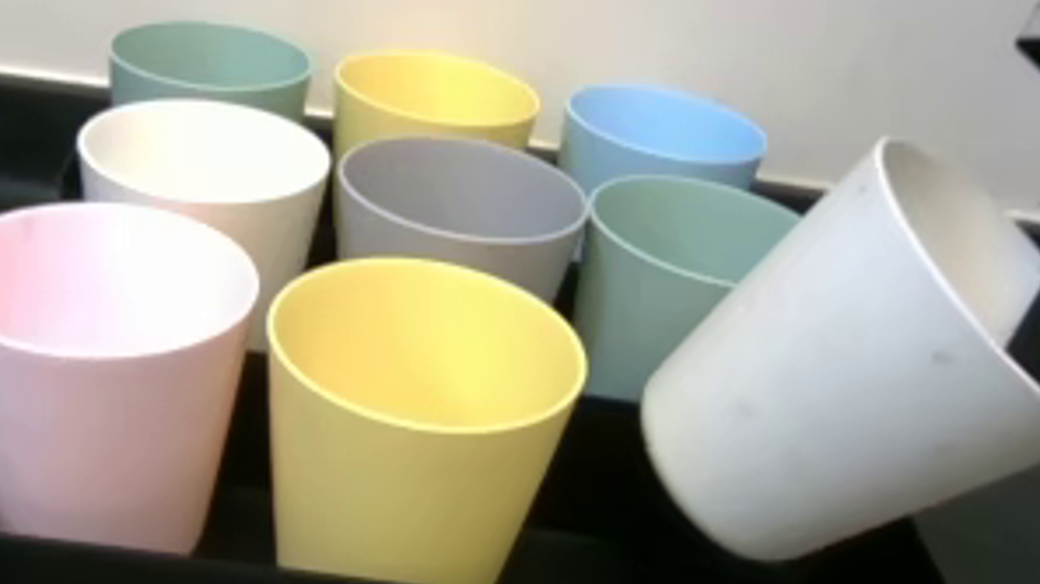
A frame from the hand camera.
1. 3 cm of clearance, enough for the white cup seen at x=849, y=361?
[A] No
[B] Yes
A
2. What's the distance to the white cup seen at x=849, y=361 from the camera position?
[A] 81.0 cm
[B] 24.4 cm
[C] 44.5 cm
B
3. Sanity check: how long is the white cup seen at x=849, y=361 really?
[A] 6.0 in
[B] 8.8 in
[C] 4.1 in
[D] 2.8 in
C
